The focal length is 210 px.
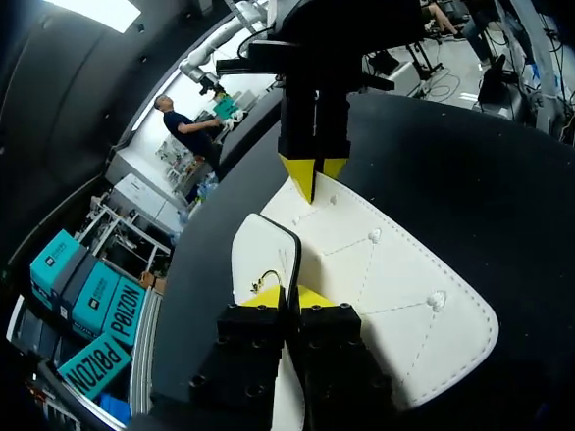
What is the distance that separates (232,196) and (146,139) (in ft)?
17.499

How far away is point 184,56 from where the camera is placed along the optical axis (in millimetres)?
3301

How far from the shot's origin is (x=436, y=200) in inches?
4.99

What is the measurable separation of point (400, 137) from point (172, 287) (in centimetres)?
58.2

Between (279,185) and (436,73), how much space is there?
7.414ft

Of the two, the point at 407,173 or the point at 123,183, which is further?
the point at 123,183

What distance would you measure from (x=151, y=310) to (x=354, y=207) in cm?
102.2

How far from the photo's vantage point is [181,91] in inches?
151.92

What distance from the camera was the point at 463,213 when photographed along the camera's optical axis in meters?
0.104

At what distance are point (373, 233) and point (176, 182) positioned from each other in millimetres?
5301

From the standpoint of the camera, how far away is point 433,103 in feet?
0.571

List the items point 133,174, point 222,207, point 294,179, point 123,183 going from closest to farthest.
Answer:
point 294,179, point 222,207, point 123,183, point 133,174

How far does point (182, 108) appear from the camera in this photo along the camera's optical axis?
13.300 ft

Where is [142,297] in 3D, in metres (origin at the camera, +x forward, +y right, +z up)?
(0.792, -0.721, -0.411)

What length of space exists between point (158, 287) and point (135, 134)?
16.564ft

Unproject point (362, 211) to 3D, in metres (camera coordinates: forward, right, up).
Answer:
(0.117, 0.044, 0.003)

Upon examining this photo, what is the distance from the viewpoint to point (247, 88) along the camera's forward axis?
401.2cm

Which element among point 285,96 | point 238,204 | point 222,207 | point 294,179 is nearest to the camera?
point 285,96

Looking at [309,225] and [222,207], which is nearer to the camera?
[309,225]

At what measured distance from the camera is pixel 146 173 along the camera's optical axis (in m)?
4.076

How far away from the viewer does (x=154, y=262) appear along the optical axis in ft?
10.372

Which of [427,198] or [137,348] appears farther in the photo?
[137,348]

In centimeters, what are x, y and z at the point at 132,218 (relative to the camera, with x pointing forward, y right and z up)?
(310.6, -289.1, -7.4)
